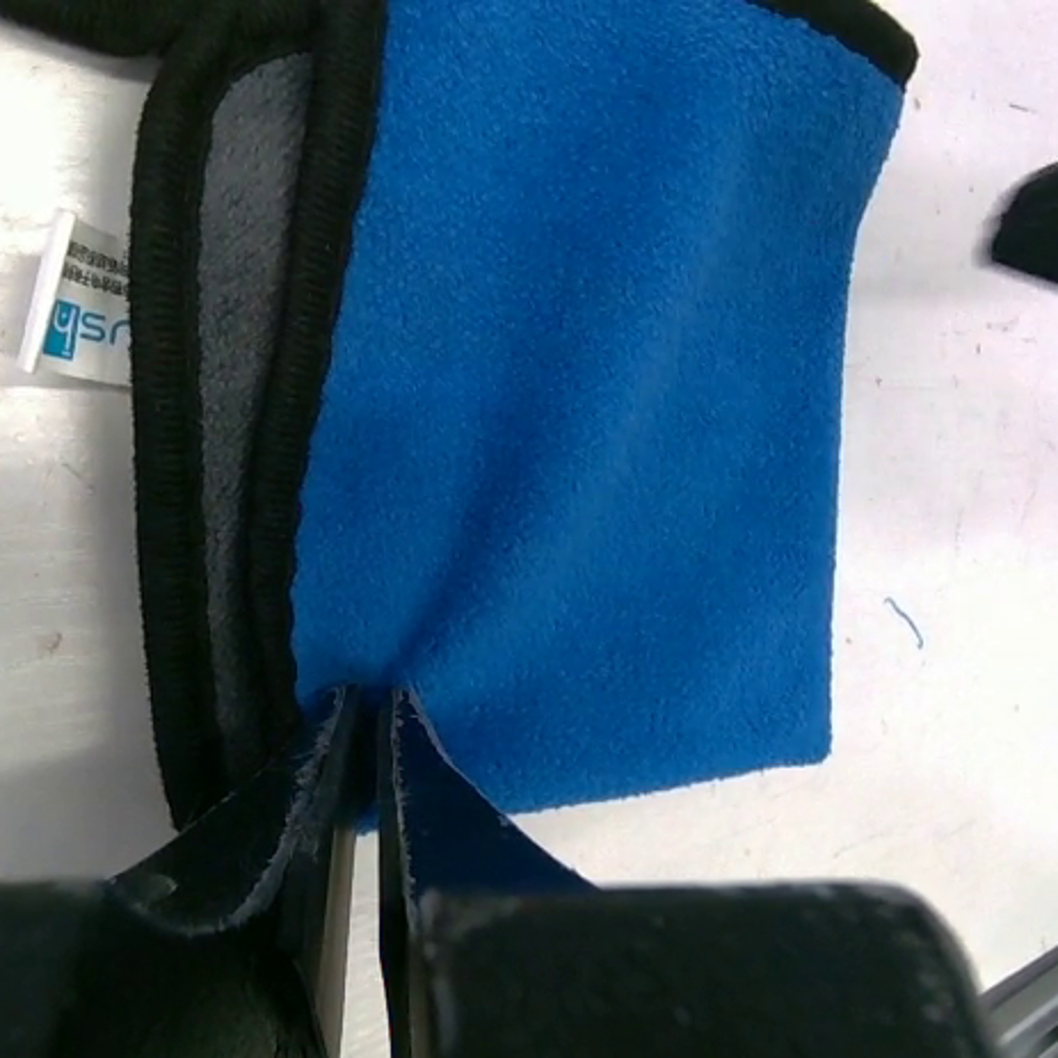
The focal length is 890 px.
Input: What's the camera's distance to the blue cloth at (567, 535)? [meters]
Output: Somewhere near 0.16 m.
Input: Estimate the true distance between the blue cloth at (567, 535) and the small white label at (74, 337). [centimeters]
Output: Close to 9 cm.
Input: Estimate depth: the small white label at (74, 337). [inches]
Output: I'd say 5 in.
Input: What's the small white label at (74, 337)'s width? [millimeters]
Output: Roughly 13 mm.
